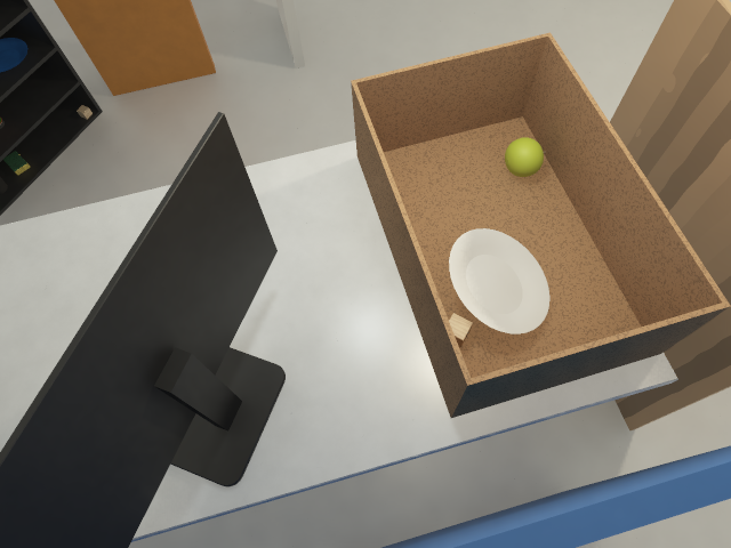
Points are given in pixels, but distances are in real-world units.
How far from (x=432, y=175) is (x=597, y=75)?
1.768m

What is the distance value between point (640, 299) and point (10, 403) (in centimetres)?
115.6

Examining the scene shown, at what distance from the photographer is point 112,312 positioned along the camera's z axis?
0.556 meters

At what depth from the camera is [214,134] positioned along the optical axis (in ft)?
2.098

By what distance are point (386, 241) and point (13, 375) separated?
751mm

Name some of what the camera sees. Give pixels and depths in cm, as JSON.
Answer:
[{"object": "block", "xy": [459, 328], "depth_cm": 94.8}, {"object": "plate", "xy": [499, 281], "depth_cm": 100.3}, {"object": "monitor", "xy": [137, 355], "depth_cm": 62.5}]

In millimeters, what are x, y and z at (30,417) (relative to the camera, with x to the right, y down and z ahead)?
(-309, 132, 488)

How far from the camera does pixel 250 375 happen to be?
0.959 metres

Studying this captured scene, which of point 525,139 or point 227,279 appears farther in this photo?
point 525,139

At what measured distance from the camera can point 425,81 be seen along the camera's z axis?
1.032 m

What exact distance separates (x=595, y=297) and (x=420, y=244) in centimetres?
34.7

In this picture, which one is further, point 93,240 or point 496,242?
point 93,240

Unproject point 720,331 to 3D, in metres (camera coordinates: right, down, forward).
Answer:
(0.820, 0.133, 1.226)

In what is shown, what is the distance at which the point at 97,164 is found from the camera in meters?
2.353

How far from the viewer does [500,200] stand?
1.113m

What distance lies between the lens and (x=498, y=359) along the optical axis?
0.961m

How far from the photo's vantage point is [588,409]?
179.4 centimetres
